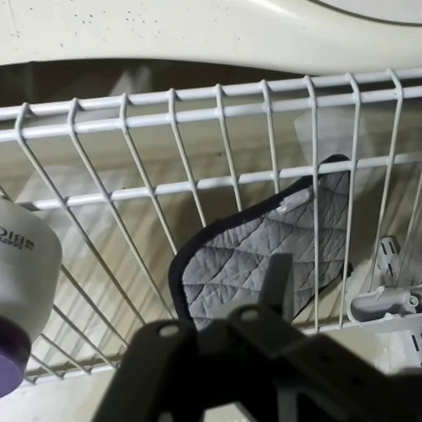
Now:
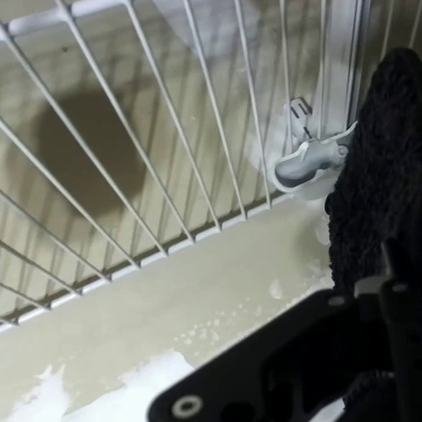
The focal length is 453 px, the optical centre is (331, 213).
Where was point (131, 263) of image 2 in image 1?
hidden
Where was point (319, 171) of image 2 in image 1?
[388, 314]
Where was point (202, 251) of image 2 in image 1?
hidden
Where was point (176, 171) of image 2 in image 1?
hidden
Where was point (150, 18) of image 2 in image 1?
[286, 143]
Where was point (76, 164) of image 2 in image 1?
hidden
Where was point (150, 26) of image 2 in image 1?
[285, 150]
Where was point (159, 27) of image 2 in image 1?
[293, 151]
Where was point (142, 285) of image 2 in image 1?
hidden
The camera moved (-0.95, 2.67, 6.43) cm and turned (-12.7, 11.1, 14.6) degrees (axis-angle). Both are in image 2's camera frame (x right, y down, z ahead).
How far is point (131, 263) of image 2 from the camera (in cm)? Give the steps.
In image 1: hidden, so can't triangulate
Depth ≈ 43.2 cm
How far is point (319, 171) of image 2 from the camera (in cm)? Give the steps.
In image 1: (388, 314)
Lens distortion: small
With the camera's turn undone = (388, 314) rotated by (12.7, -11.1, -14.6) degrees = (311, 206)
Shift in y = 206 − 171 = 35 px
Pixels from centre = 206 − 213 = -7 px
Depth = (focal length × move down − pixels from centre × move ahead) ÷ shift = (453 × 2.67 − (-7) × 6.43) ÷ 35 = (1209.51 − (-45.01)) ÷ 35 = 1254.52 ÷ 35 = 35.8 cm
